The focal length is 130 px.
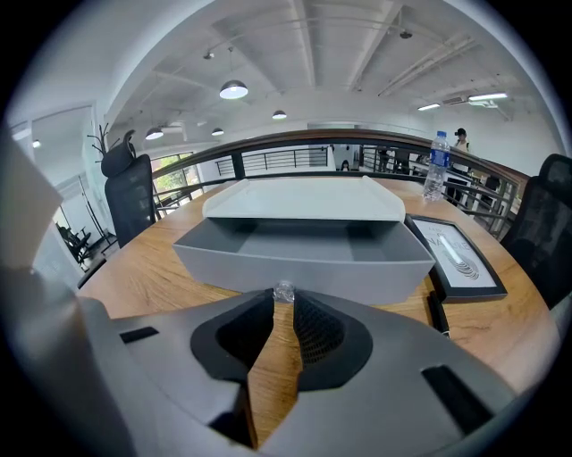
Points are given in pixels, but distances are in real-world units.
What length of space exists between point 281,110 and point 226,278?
6.56 m

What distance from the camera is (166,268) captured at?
17.4 cm

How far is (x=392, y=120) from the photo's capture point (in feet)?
12.97

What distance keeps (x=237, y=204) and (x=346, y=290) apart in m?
0.16

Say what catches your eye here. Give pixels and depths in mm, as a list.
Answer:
- white box (304,201): 169 mm

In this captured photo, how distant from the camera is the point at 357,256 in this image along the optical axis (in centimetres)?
15.2

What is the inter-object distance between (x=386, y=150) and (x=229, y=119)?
6.24 m

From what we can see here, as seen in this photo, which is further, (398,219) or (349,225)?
(349,225)

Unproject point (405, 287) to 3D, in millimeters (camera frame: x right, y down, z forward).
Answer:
(117, 61, 100)

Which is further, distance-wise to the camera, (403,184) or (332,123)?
(332,123)

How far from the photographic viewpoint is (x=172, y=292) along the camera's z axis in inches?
5.40

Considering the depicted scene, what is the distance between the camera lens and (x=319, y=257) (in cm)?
15.6

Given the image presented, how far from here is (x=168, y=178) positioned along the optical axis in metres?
4.72

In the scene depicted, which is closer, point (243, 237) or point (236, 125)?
point (243, 237)

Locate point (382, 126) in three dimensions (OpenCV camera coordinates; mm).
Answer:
(4144, -4289, 4257)

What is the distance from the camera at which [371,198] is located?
0.16m

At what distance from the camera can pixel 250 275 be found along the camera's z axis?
119mm

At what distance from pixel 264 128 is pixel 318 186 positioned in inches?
258.09
